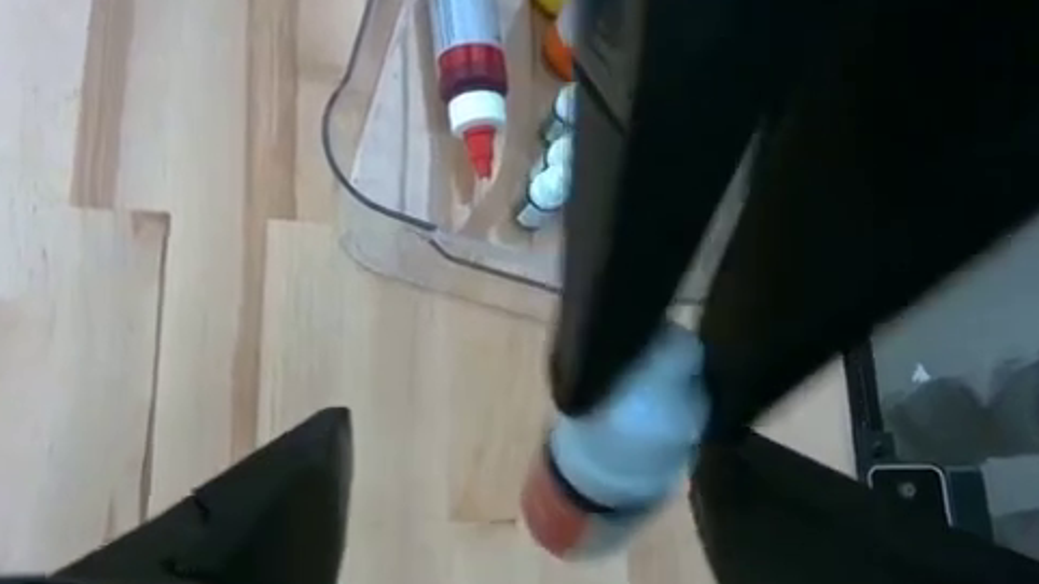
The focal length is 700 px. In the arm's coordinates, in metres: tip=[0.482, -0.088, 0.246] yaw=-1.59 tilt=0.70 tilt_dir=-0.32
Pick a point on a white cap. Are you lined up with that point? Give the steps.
White cap: at (475, 108)
Where the gripper would land if lowered straight down: (529, 443)
Error right in the image ≈ 0.036 m (measured in the arm's xy plane; from this camera angle, the point appears left of the landing spot)
Error up in the image ≈ 0.185 m
Image right, in the arm's axes = (cos(yaw), sin(yaw)) = (cos(-1.59), sin(-1.59)) = (-0.019, -1.000)
Image up, in the arm's axes = (-sin(yaw), cos(yaw)) = (1.000, -0.019)
Move = error right · image right + error up · image up = 0.036 · (-0.019, -1.000) + 0.185 · (1.000, -0.019) = (0.184, -0.040) m
Target = tip + move = (0.482, -0.088) + (0.184, -0.040) = (0.666, -0.128) m
Length of the move = √(0.184² + (-0.040)²) = 0.188 m
Lined up (within 0.02 m)? 0.188 ≥ 0.02, so no
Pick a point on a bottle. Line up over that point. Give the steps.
Bottle: at (470, 63)
Where the gripper would land if lowered straight down: (529, 443)
Error right in the image ≈ 0.033 m (measured in the arm's xy plane; from this camera angle, the point appears left of the landing spot)
Error up in the image ≈ 0.206 m
Image right, in the arm's axes = (cos(yaw), sin(yaw)) = (cos(-1.59), sin(-1.59)) = (-0.019, -1.000)
Image up, in the arm's axes = (-sin(yaw), cos(yaw)) = (1.000, -0.019)
Move = error right · image right + error up · image up = 0.033 · (-0.019, -1.000) + 0.206 · (1.000, -0.019) = (0.205, -0.037) m
Target = tip + move = (0.482, -0.088) + (0.205, -0.037) = (0.687, -0.125) m
Length of the move = √(0.205² + (-0.037)²) = 0.208 m
Lined up already (within 0.02 m)? 0.208 ≥ 0.02, so no
